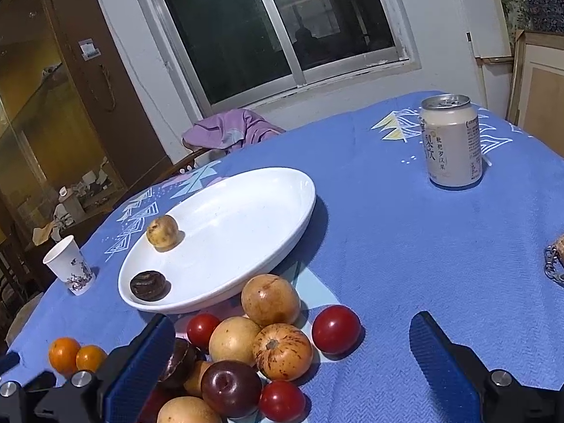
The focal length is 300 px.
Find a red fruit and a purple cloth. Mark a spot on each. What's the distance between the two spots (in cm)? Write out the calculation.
Red fruit: pixel (336, 329), depth ~ 18.0 cm
Purple cloth: pixel (227, 131), depth ~ 115.6 cm
Difference in the image plane ~ 55.4 cm
Depth difference = 115.6 - 18.0 = 97.6 cm
Total distance = sqrt(difference in the image plane**2 + depth difference**2) = sqrt(55.4**2 + 97.6**2) = 112.2 cm
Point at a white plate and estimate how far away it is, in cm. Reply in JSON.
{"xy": [241, 226], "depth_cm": 37.1}
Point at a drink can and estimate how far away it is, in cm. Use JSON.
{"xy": [450, 122], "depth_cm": 24.5}
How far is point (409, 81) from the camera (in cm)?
120.6
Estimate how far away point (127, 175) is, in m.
1.226
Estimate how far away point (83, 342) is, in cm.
29.5
